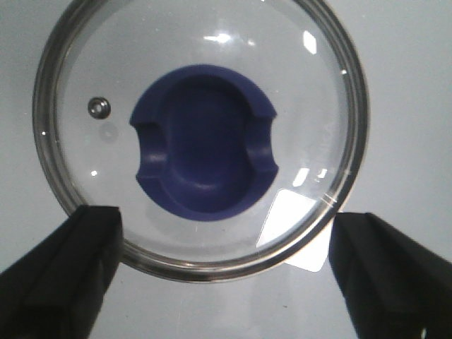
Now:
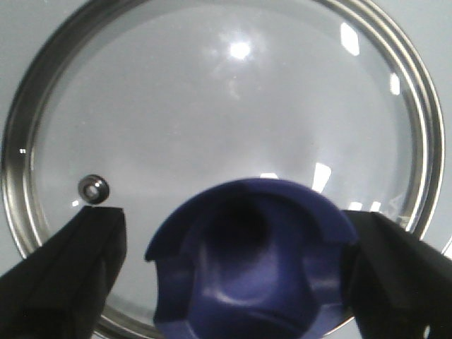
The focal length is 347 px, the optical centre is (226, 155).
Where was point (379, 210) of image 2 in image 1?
[328, 151]
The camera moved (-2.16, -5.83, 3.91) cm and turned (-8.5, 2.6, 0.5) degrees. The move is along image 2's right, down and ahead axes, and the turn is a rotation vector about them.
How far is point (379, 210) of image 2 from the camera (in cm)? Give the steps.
Match in image 1: (328, 151)
Lens distortion: small
Without the rotation = (328, 151) rotated by (8.5, -2.6, -0.5) degrees = (312, 99)
Disparity in y = 99 − 210 = -111 px
Pixels from centre = 99 − 155 = -56 px
Depth = (focal length × move down − pixels from centre × move ahead) / disparity = (347 × (-5.83) − (-56) × 3.91) / (-111) = (-2023.01 − (-218.96)) / (-111) = -1804.05 / (-111) = 16.3 cm
